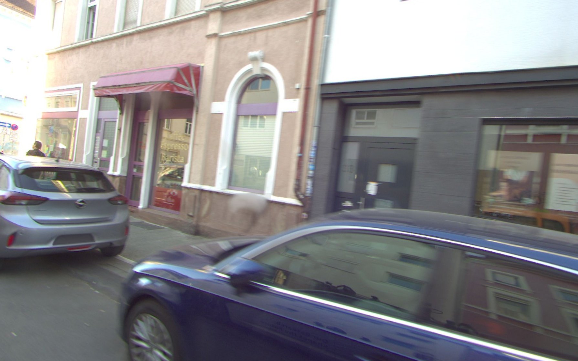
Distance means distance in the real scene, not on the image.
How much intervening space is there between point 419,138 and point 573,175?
1.98m

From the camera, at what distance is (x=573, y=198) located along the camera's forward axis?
3973 mm

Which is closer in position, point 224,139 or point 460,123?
point 460,123

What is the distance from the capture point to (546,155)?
4.27 metres

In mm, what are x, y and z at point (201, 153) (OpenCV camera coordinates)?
(-2024, -610, 7479)

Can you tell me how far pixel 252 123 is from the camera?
7111 mm

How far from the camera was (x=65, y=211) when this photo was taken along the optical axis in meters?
4.24

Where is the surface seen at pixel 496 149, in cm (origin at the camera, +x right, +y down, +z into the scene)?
(304, -44, 461)

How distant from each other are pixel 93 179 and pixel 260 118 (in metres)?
3.43

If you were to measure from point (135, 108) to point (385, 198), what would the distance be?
25.5ft

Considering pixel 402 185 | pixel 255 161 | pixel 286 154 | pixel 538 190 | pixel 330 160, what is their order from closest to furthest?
1. pixel 538 190
2. pixel 402 185
3. pixel 330 160
4. pixel 286 154
5. pixel 255 161

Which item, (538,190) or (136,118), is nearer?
(538,190)

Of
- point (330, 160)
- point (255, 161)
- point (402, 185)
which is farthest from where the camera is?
point (255, 161)

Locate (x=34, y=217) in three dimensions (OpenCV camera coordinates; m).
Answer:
(-3.17, 0.45, 4.04)

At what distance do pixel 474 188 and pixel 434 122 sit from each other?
110cm

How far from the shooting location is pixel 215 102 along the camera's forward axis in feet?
24.4

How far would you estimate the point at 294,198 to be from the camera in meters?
6.01

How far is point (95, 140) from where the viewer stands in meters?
10.6

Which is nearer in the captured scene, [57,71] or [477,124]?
[477,124]

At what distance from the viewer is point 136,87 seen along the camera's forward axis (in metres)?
7.72

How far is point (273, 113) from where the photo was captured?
6756 mm

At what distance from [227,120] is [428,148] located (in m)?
4.33

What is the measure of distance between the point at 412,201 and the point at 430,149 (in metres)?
0.81
